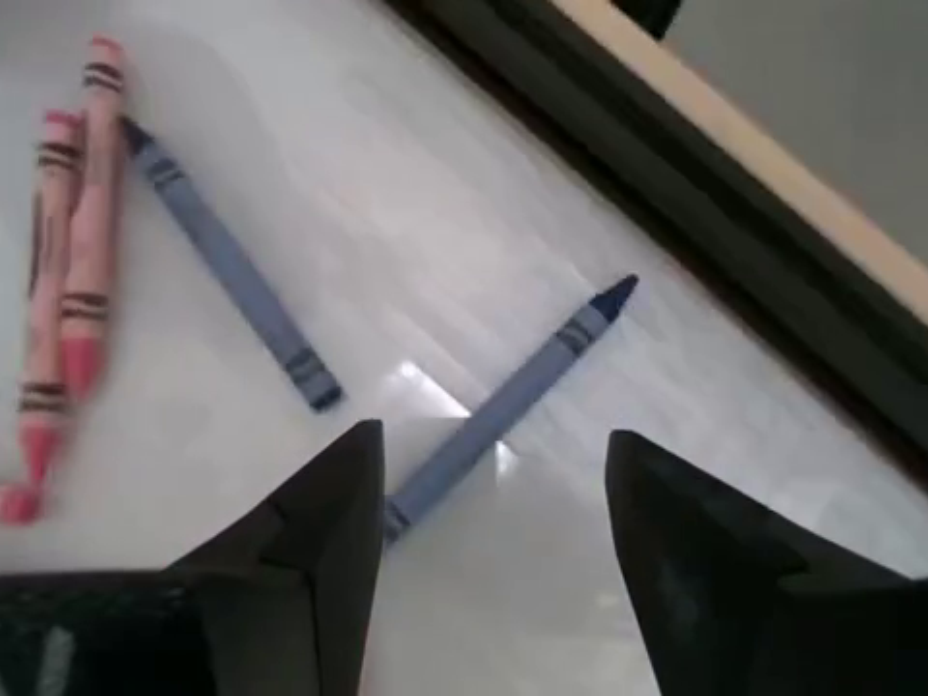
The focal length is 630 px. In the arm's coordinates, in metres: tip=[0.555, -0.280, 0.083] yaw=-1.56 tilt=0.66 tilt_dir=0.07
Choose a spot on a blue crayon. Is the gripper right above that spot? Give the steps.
Blue crayon: pixel (503, 410)
Going straight down, the gripper lands at: (485, 484)
Offset right in the image: about 0.004 m
Offset up in the image: about 0.018 m
Image right, in the arm's axes = (cos(yaw), sin(yaw)) = (cos(-1.56), sin(-1.56)) = (0.011, -1.000)
Image up, in the arm's axes = (-sin(yaw), cos(yaw)) = (1.000, 0.011)
Move = offset right * image right + offset up * image up = 0.004 * (0.011, -1.000) + 0.018 * (1.000, 0.011) = (0.018, -0.004) m
New position = tip + move = (0.555, -0.280) + (0.018, -0.004) = (0.573, -0.284) m
Length of the move = sqrt(0.018^2 + (-0.004)^2) = 0.018 m
Lined up (within 0.02 m)? 0.018 < 0.02, so yes
